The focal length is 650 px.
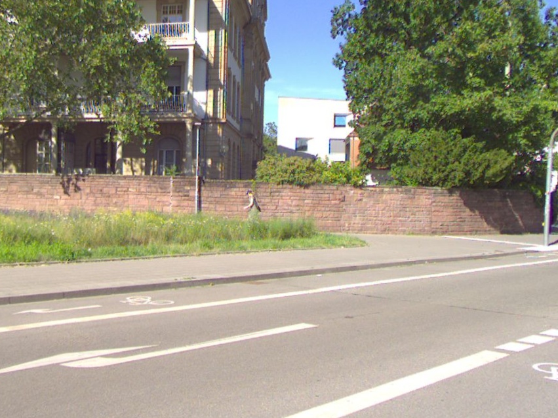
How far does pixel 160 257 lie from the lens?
15.3 metres

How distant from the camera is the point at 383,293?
12240 mm

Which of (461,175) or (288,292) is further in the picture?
(461,175)

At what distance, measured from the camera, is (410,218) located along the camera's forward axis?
110 ft

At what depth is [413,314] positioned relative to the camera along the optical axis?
9.88 metres

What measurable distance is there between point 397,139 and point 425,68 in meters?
3.72

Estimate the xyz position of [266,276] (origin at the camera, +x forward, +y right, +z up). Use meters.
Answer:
(14.21, -0.30, -1.40)

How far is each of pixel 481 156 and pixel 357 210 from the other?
255 inches

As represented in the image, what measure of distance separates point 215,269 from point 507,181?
95.8ft

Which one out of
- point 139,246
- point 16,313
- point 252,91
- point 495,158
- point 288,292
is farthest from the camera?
point 252,91

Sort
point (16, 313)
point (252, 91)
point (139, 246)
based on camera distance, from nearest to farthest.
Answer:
point (16, 313), point (139, 246), point (252, 91)

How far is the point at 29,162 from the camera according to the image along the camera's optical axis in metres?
43.3

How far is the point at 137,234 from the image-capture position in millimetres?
17545

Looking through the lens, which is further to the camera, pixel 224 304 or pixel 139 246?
pixel 139 246

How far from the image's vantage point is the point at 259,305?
10.2 metres

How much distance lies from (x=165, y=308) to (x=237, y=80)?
137 ft

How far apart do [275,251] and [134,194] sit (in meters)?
13.2

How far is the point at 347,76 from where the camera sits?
42282 millimetres

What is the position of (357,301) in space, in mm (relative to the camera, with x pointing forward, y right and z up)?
(11024, 1201, -1441)

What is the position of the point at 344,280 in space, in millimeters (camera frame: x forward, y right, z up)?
(14297, 1295, -1431)

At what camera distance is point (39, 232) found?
1488 cm

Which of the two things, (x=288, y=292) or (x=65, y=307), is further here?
(x=288, y=292)

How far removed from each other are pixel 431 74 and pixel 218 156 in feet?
44.5
